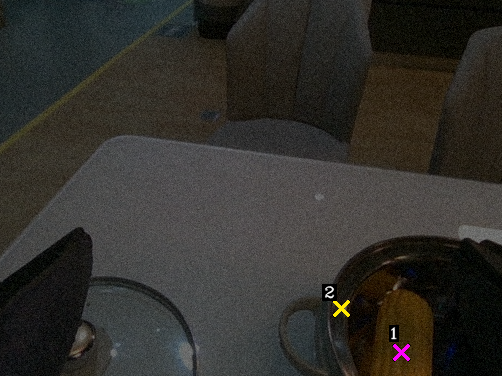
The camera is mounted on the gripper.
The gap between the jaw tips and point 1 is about thirty-one centimetres.
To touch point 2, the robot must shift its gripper eight centimetres right, twenty-two centimetres down and seventeen centimetres forward.
